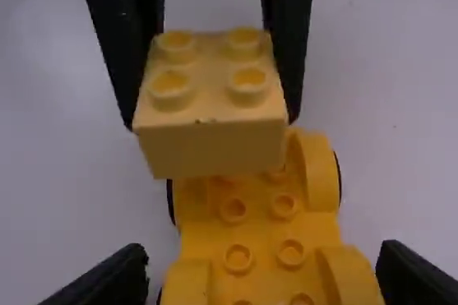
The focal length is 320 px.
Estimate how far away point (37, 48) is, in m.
0.213
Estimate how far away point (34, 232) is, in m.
0.124
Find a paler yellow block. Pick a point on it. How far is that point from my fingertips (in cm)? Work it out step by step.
Where the fingertips would meet: pixel (264, 260), depth: about 9.5 cm
Paler yellow block: pixel (212, 117), depth: about 6.9 cm
Forward = object depth - fingertip depth = 6.9 - 9.5 = -2.6 cm
Right of the fingertips: about -1.1 cm
Down from the fingertips: about -4.0 cm
Straight-line distance = sqrt(forward^2 + right^2 + down^2) = sqrt((-2.6)^2 + (-1.1)^2 + (-4.0)^2) = 4.9 cm
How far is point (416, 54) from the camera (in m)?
0.217
